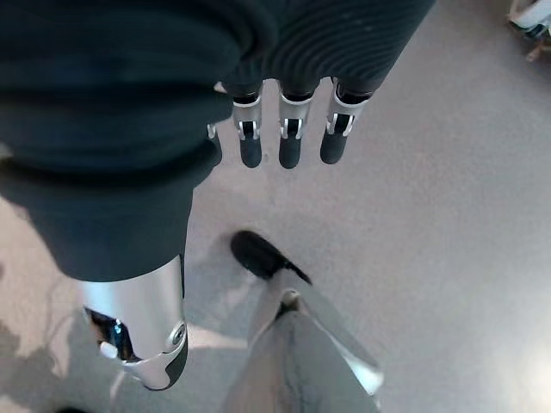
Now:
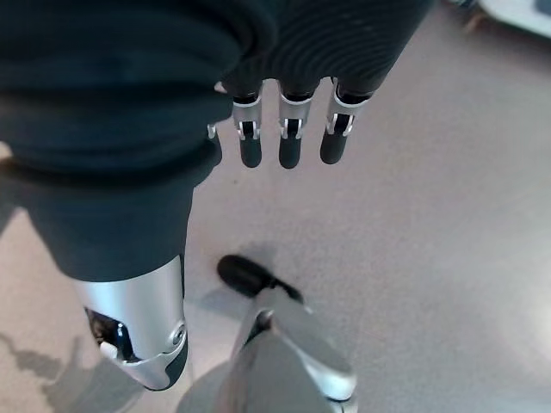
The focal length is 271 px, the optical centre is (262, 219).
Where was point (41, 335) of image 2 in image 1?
[41, 267]
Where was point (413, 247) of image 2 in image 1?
[430, 261]
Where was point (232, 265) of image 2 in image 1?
[248, 239]
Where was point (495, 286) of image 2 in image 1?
[500, 317]
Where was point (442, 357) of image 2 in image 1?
[434, 373]
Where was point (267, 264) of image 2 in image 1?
[282, 246]
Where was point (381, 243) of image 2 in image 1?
[400, 251]
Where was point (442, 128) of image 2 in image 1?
[485, 150]
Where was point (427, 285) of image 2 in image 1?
[435, 301]
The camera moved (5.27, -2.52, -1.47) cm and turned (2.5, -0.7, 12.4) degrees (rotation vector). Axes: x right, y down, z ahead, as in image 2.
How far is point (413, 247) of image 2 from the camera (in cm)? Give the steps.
In image 1: (430, 261)
Lens distortion: small
Corrected for the turn = (430, 261) rotated by (-2.5, 0.7, -12.4) degrees = (442, 235)
Disparity in x = 442 − 413 = 29 px
Pixels from centre = 442 − 262 = 180 px
Depth = (focal length × move right − pixels from centre × move ahead) ÷ disparity = (271 × 5.27 − 180 × (-1.47)) ÷ 29 = (1428.17 − (-264.6)) ÷ 29 = 1692.77 ÷ 29 = 58.4 cm
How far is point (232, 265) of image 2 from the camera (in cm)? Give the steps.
In image 1: (248, 239)
Lens distortion: small
Corrected for the turn = (248, 239) rotated by (-2.5, 0.7, -12.4) degrees = (257, 253)
Disparity in x = 257 − 232 = 25 px
Pixels from centre = 257 − 262 = -5 px
Depth = (focal length × move right − pixels from centre × move ahead) ÷ disparity = (271 × 5.27 − (-5) × (-1.47)) ÷ 25 = (1428.17 − 7.35) ÷ 25 = 1420.82 ÷ 25 = 56.8 cm
